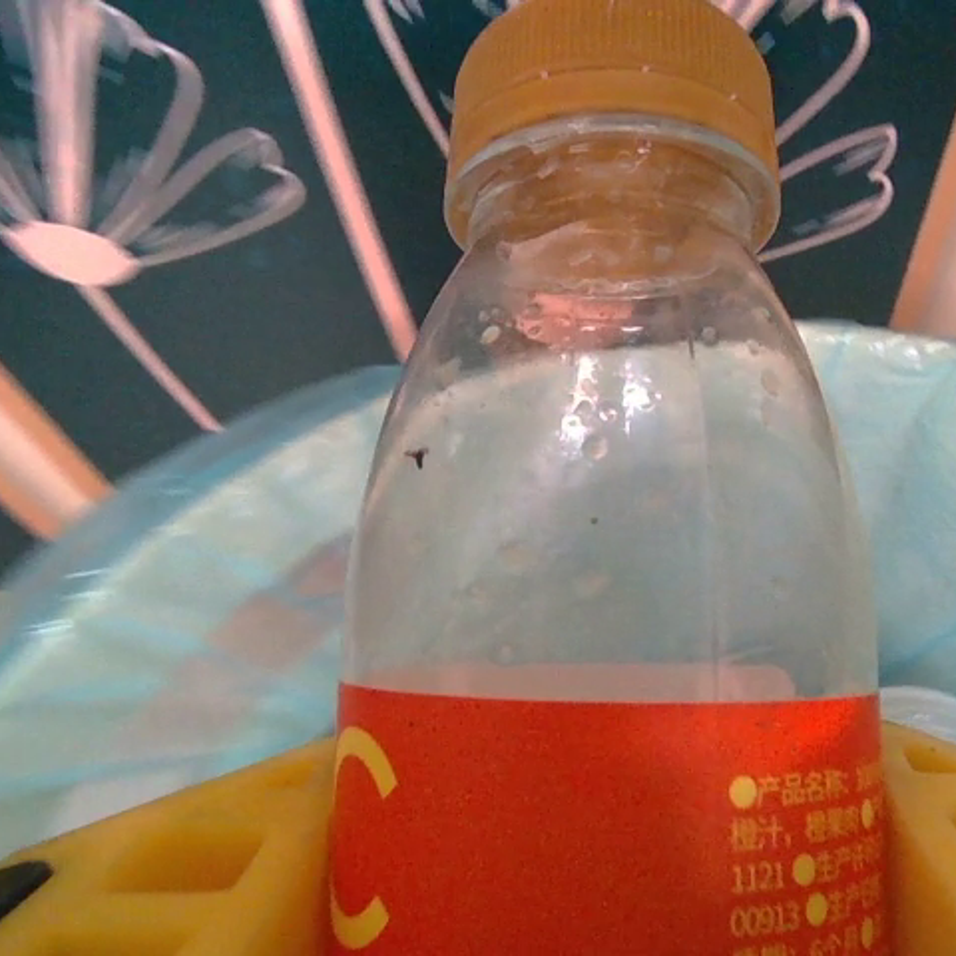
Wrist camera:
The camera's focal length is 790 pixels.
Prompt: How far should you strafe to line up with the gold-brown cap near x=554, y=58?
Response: Left: 0.2 in.

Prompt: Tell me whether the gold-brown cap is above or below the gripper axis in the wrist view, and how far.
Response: Up: 3.0 in.

